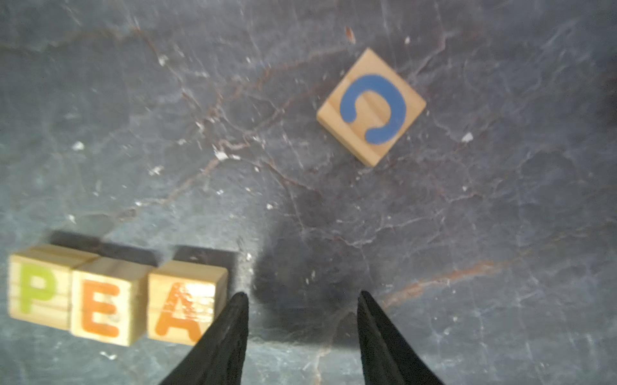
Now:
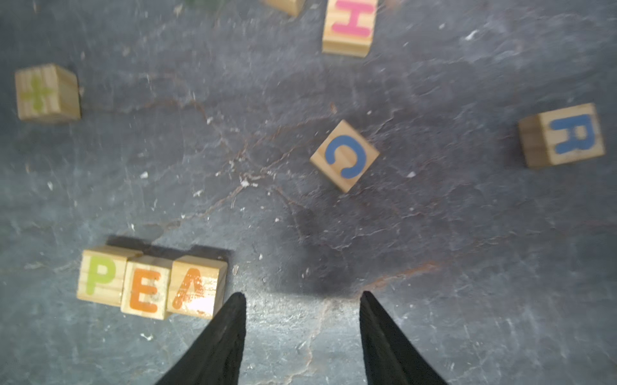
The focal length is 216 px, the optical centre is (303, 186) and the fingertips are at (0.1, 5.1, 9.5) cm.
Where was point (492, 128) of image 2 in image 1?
[601, 61]
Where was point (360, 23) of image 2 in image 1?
out of view
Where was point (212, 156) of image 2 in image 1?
[171, 116]
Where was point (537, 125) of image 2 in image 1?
out of view
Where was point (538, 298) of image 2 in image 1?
out of view
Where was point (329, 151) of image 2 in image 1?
[347, 102]
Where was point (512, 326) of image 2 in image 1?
[592, 344]
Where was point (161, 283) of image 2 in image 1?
[120, 299]
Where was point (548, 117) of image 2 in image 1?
out of view
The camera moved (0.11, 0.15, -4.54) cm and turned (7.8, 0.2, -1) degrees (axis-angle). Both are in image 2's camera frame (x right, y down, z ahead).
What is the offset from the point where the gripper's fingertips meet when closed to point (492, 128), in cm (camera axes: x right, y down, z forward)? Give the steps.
Same point in image 1: (601, 61)
Lens distortion: small
Corrected for the turn = (601, 61) rotated by (-7.8, -0.2, 1) degrees = (582, 103)
Shift in x = 582 - 492 = 90 px
Pixels from centre = 582 - 303 = 279 px
Depth = (focal length * move right - pixels from centre * move ahead) / shift = (216 * 0.11 - 279 * (-4.54)) / 90 = (23.76 - (-1266.66)) / 90 = 1290.42 / 90 = 14.3 cm
Right of the camera ≈ 12.5 cm
Down from the camera ≈ -3.6 cm
From the fingertips = (right, down, depth) - fingertips = (12.5, -3.6, 14.3) - (0.1, 5.1, 9.5) = (12.4, -8.7, 4.8) cm
Between the fingers? no
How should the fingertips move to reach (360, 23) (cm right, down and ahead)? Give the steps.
Same point in image 1: out of view, so can't triangulate
Depth by eye ≈ 13.5 cm
Right of the camera ≈ 3.5 cm
Down from the camera ≈ -9.5 cm
From the fingertips = (right, down, depth) - fingertips = (3.5, -9.5, 13.5) - (0.1, 5.1, 9.5) = (3.4, -14.6, 4.0) cm
Between the fingers? no
